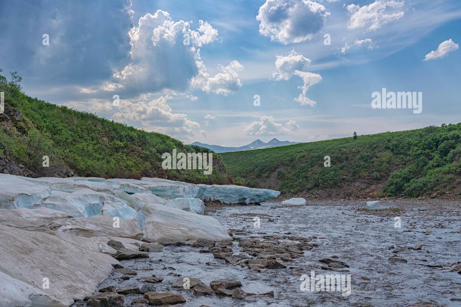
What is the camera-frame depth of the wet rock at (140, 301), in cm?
608.2
